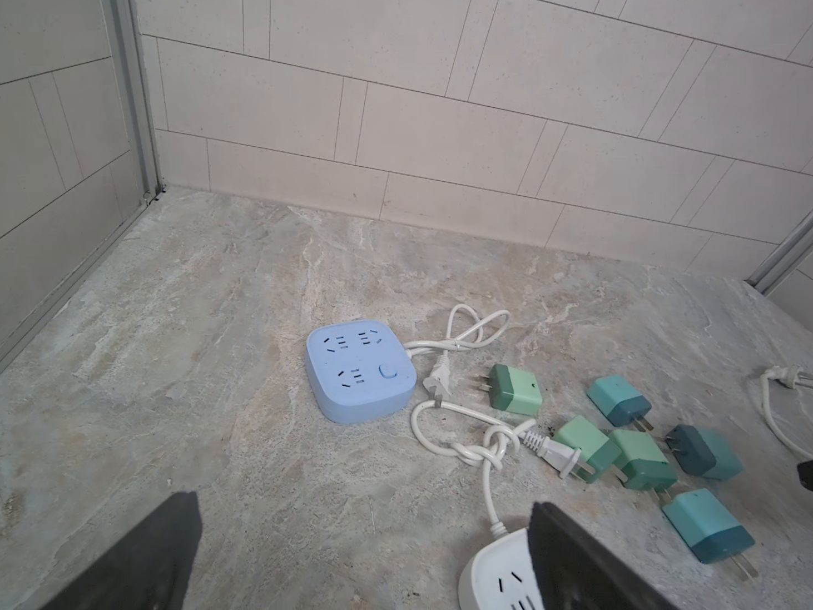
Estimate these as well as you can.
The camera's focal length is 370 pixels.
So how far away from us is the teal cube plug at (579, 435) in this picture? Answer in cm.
35.3 cm
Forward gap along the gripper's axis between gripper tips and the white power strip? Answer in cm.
7.9 cm
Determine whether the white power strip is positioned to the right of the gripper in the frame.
Yes
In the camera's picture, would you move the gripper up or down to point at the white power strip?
Down
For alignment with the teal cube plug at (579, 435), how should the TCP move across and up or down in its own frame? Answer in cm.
20.9 cm right, then 18.0 cm down
